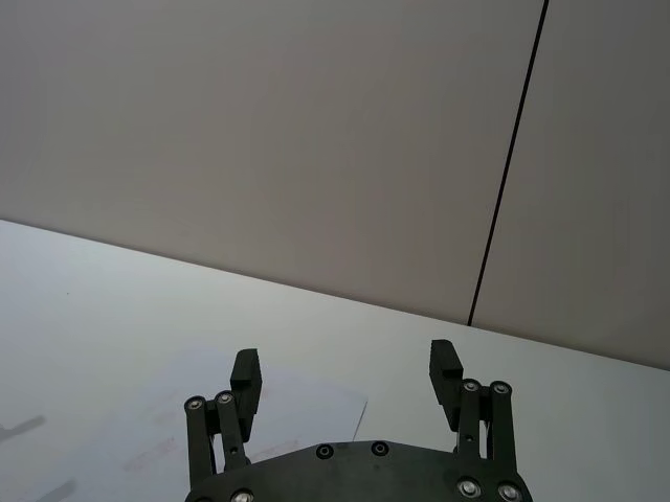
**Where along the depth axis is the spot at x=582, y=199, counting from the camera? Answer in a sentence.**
Its depth is about 17.2 inches.

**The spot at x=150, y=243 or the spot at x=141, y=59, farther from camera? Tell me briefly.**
The spot at x=150, y=243.

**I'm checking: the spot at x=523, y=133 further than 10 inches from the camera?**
Yes

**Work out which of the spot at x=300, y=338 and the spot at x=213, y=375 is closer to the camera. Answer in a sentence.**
The spot at x=213, y=375 is nearer.

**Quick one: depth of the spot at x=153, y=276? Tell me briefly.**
Around 22.9 inches.

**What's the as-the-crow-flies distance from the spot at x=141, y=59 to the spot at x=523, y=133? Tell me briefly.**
~18.8 inches

